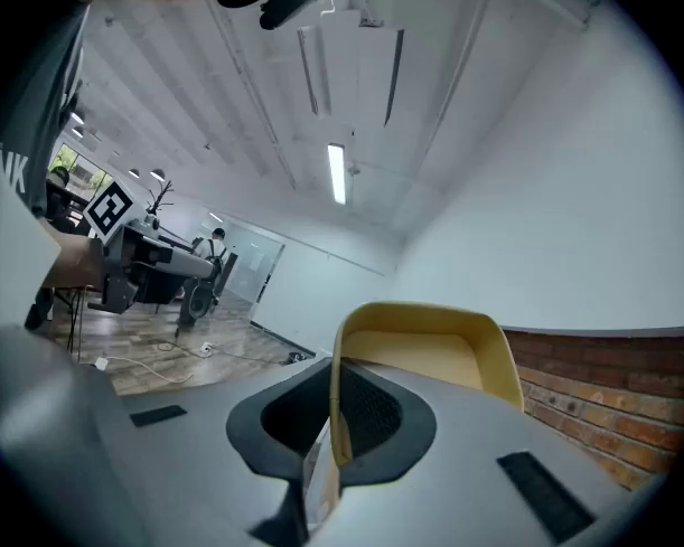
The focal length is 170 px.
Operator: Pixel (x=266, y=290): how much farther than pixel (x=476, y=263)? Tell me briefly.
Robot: I'd say 8.4 feet.
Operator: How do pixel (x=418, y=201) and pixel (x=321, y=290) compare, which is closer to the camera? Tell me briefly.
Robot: Pixel (x=418, y=201) is closer to the camera.
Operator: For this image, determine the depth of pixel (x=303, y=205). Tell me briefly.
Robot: Somewhere near 12.3 feet.
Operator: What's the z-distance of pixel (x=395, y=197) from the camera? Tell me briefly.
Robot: It's roughly 8.7 feet from the lens.
